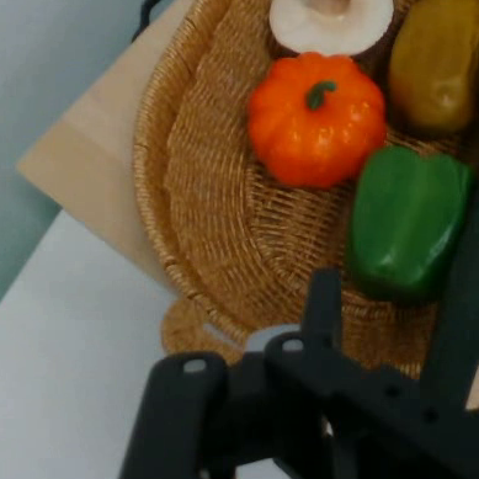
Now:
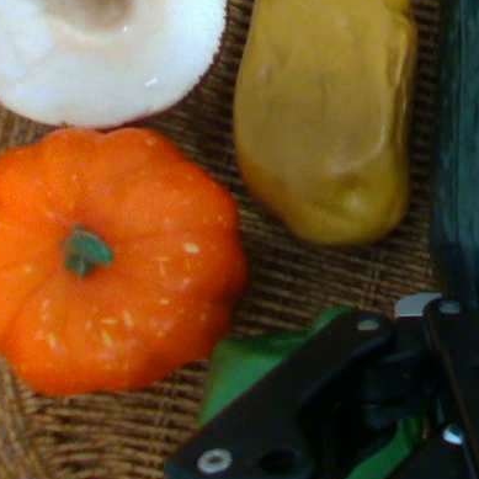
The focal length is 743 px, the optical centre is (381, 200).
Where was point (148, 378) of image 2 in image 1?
[331, 169]
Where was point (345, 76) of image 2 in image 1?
[449, 42]
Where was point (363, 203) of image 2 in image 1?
[449, 103]
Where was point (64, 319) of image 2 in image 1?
[301, 127]
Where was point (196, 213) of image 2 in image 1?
[368, 93]
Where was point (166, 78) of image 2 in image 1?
[360, 40]
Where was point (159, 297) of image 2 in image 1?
[347, 122]
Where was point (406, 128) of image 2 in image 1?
[476, 74]
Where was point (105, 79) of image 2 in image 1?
[331, 37]
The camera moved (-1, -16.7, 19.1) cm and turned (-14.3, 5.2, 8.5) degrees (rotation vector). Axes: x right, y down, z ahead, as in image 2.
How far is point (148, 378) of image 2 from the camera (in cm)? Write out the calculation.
Same point in image 1: (331, 169)
Lens distortion: small
With the camera's turn undone = (331, 169) rotated by (14.3, -5.2, -8.5) degrees = (240, -10)
Shift in y = -10 - 378 = -388 px
Pixels from centre = -10 - 200 = -210 px
Depth = (focal length * move down - pixels from centre * move ahead) / shift = (743 * (-16.7) - (-210) * 19.1) / (-388) = (-12408.1 - (-4011)) / (-388) = -8397.1 / (-388) = 21.6 cm
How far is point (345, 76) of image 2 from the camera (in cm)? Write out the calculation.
Same point in image 1: (449, 42)
Lens distortion: small
With the camera's turn undone = (449, 42) rotated by (14.3, -5.2, -8.5) degrees = (344, -170)
Shift in y = -170 - 76 = -246 px
Pixels from centre = -170 - 200 = -370 px
Depth = (focal length * move down - pixels from centre * move ahead) / shift = (743 * (-16.7) - (-370) * 19.1) / (-246) = (-12408.1 - (-7067)) / (-246) = -5341.1 / (-246) = 21.7 cm
